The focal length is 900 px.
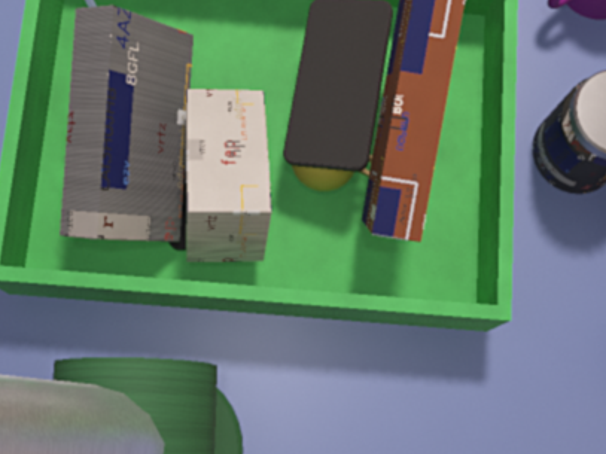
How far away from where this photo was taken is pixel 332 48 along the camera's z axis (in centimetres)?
73.9

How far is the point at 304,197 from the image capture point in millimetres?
778

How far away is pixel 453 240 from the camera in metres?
0.78

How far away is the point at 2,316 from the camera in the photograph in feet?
2.45

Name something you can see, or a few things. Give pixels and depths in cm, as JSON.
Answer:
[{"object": "phone", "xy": [338, 84], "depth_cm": 73.0}, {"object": "box", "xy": [125, 127], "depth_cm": 68.0}]

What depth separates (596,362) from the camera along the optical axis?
76.1 centimetres

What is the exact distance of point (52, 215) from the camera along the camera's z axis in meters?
0.76

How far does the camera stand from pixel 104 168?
0.66 metres

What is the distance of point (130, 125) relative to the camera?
68.5 cm
